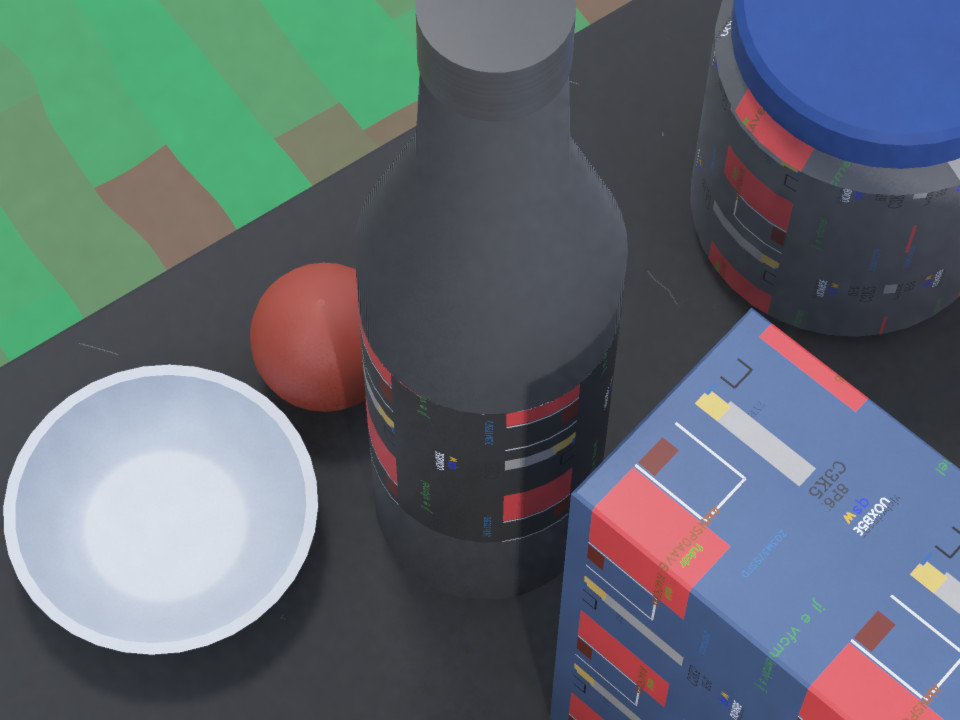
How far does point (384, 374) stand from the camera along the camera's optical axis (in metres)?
0.572

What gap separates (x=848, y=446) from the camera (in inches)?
20.69

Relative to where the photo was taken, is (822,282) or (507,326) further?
(822,282)

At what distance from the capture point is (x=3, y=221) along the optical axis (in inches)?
67.69

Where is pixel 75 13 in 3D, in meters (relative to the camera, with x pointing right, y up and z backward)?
(-0.286, 0.245, -1.794)

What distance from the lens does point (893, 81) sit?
61.7cm

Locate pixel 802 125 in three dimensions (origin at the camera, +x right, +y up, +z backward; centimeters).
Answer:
(7.9, 5.7, -61.8)

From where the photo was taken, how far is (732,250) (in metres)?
0.686

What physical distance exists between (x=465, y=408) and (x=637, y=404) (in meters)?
0.138

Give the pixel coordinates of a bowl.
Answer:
[160, 509]

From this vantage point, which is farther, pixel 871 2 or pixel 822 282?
pixel 822 282

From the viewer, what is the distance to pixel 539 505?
61.7 cm

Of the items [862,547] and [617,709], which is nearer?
[862,547]

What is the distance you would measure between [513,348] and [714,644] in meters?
0.075

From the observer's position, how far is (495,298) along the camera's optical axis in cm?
52.9

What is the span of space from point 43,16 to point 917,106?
126.3cm

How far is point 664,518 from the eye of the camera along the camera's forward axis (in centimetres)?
51.8

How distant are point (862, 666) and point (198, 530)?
225 millimetres

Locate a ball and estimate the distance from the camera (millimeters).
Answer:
(311, 338), 658 millimeters
